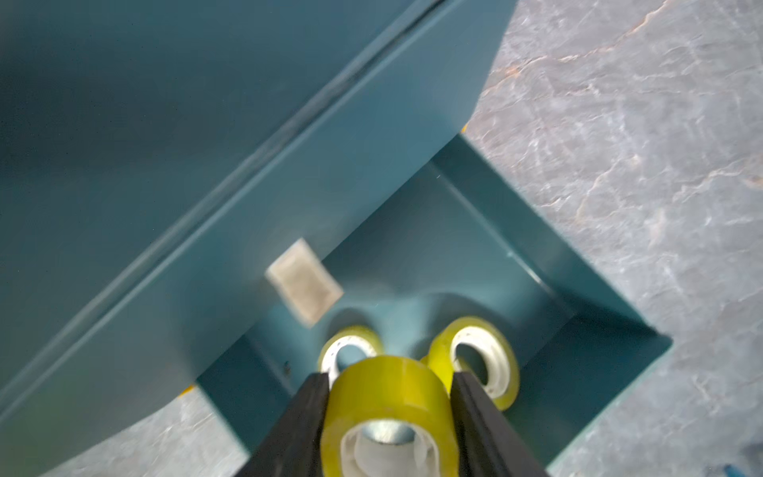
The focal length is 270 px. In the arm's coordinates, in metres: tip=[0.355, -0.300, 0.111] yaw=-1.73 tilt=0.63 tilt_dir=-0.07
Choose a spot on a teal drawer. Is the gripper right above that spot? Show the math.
Teal drawer: at (537, 264)
Where the gripper would land: (385, 386)
Gap right in the image ≈ 0.094 m
Gap up in the image ≈ 0.044 m
Image right, in the arm's axes = (cos(yaw), sin(yaw)) = (cos(-1.73), sin(-1.73)) = (-0.159, -0.987)
Image up, in the arm's axes = (-sin(yaw), cos(yaw)) = (0.987, -0.159)
Move = gap right * image right + gap up * image up = 0.094 * (-0.159, -0.987) + 0.044 * (0.987, -0.159) = (0.028, -0.100) m
Target = tip + move = (0.355, -0.300) + (0.028, -0.100) = (0.383, -0.400) m
Length of the move = sqrt(0.028^2 + (-0.100)^2) = 0.104 m
Lined up (within 0.02 m)? 0.104 >= 0.02, so no
